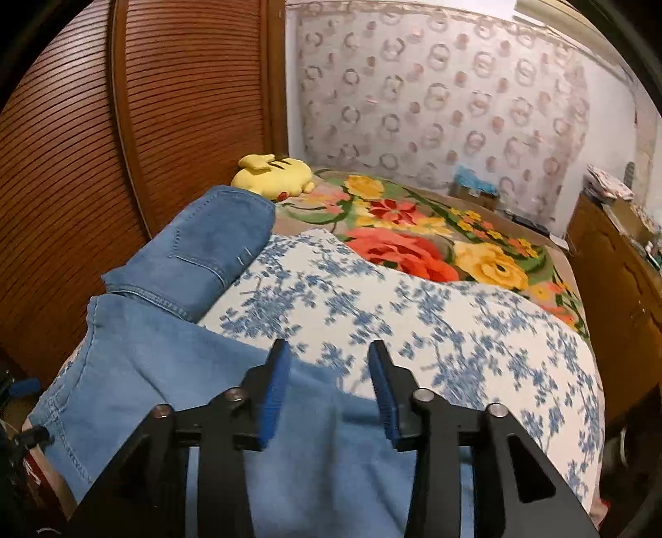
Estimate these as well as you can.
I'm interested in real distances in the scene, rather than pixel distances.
The distance from pixel 175,164 to pixel 109,314 is 721 mm.
The camera's distance to pixel 109,314 comes out to 235 mm.
Of pixel 228,423 and pixel 259,301, the one nearer the lens is pixel 228,423.
The camera depth at pixel 343,222 is 966 mm.
